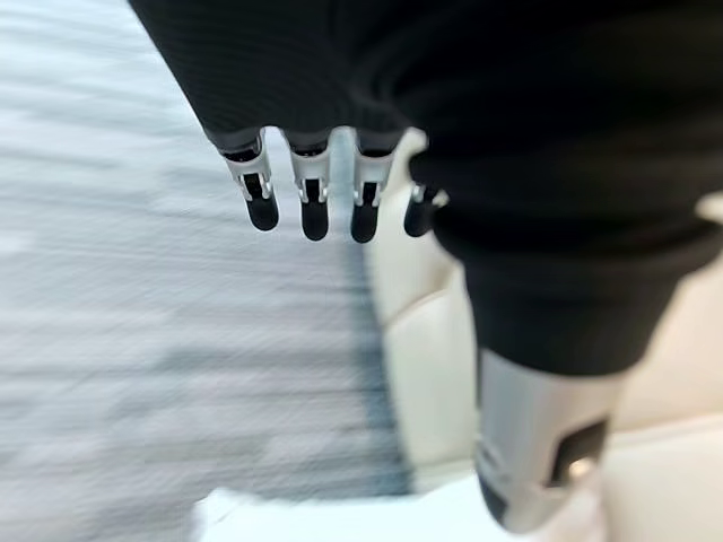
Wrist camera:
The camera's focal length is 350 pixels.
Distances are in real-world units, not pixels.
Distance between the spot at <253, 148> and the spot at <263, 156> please I'd say 1.1 centimeters.
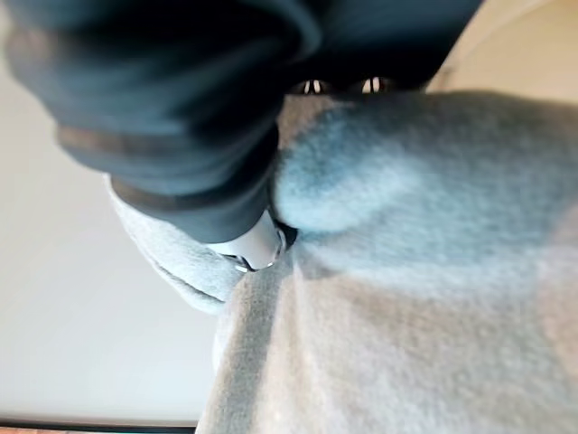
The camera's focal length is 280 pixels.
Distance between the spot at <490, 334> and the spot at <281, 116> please I'd say 9.7 centimeters.
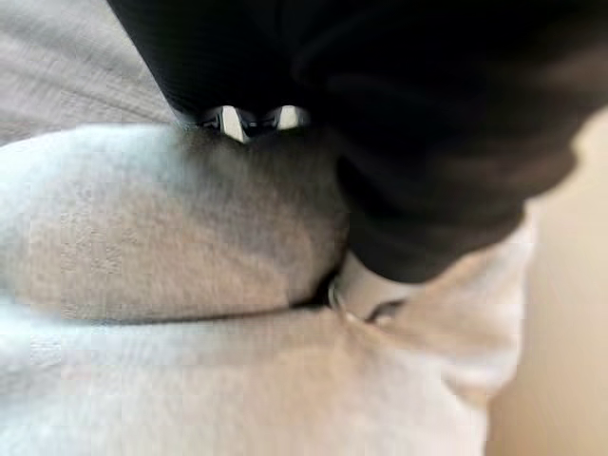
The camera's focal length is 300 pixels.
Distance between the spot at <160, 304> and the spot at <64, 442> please I'd say 3.8 centimeters.
